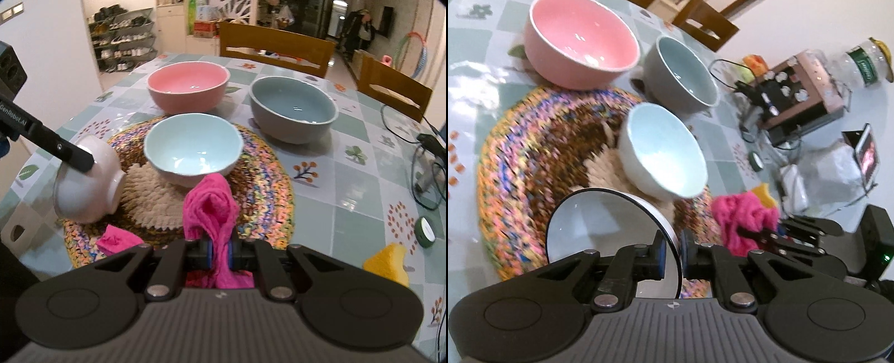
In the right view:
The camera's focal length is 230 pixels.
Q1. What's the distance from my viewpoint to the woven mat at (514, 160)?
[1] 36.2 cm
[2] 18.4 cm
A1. 2

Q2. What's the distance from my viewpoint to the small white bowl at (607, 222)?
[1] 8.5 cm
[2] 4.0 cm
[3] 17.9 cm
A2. 3

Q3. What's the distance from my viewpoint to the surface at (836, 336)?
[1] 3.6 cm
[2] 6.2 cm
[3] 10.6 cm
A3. 1

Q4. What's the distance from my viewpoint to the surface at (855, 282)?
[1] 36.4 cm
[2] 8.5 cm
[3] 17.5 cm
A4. 3

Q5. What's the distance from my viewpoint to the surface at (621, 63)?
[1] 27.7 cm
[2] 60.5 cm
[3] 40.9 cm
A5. 1

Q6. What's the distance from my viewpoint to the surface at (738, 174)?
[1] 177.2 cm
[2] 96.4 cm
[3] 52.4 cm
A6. 3

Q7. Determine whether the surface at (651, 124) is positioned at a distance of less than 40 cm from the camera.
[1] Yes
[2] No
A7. 1

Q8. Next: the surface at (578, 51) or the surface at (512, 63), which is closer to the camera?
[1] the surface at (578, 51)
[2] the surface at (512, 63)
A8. 2

